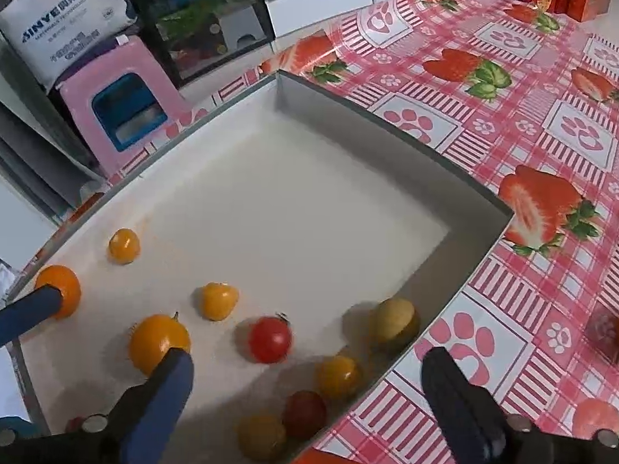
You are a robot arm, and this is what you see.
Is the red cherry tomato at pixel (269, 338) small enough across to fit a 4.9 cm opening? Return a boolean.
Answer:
True
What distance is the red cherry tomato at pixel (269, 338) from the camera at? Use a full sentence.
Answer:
The camera depth at the red cherry tomato at pixel (269, 338) is 17.7 cm.
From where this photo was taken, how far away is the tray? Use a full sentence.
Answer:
The distance between the lens and the tray is 23.1 cm.
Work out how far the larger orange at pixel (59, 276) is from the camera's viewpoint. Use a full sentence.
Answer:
The distance between the lens and the larger orange at pixel (59, 276) is 20.0 cm.
